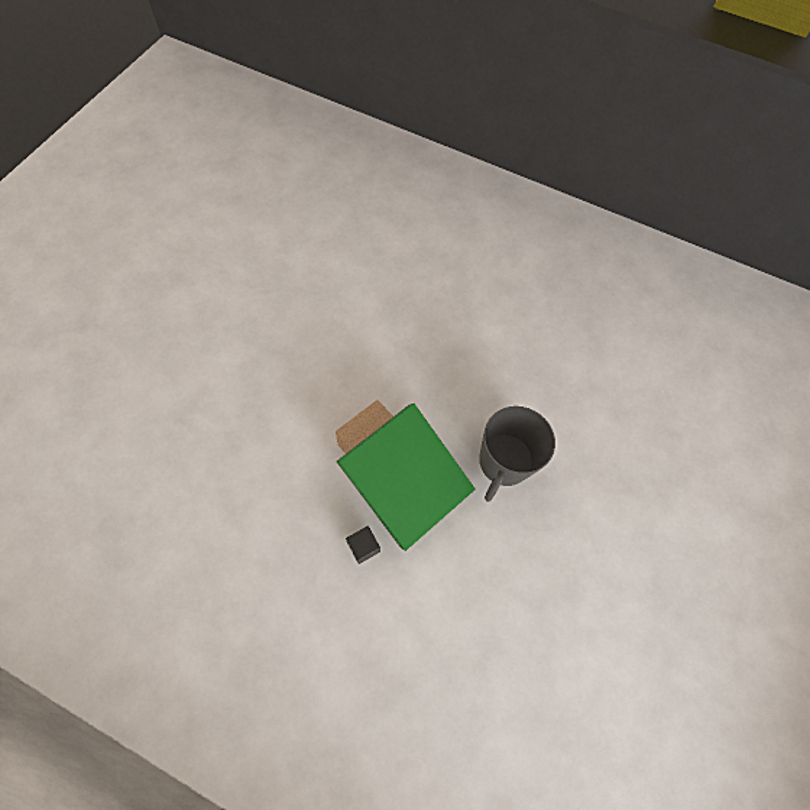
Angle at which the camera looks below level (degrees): 66
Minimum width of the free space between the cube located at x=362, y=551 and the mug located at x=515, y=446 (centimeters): 15.9
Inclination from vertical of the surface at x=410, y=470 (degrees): 65
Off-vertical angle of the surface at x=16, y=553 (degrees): 90
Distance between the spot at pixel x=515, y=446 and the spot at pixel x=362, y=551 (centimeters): 28.1
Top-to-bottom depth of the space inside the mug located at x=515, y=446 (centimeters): 8.6
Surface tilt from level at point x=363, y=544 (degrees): 1
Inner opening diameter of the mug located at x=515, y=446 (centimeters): 9.5
